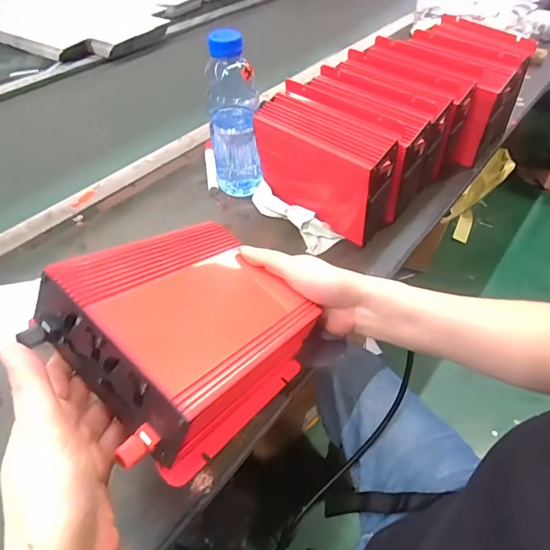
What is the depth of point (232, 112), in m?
0.523
